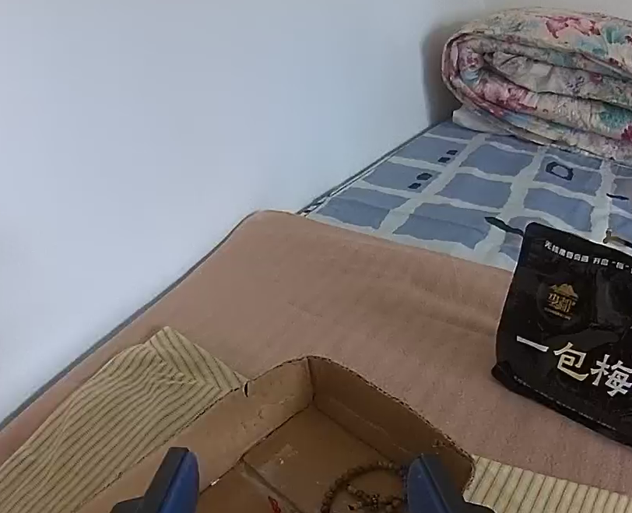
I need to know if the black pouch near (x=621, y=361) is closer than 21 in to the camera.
Yes
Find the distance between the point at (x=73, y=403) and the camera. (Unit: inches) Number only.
16.5
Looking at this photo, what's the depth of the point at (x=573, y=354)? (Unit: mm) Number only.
358
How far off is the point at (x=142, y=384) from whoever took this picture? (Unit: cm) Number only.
44.2
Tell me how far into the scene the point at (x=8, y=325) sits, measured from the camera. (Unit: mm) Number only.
418
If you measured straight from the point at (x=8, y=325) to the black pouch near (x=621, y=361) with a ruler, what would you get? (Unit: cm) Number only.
58.0
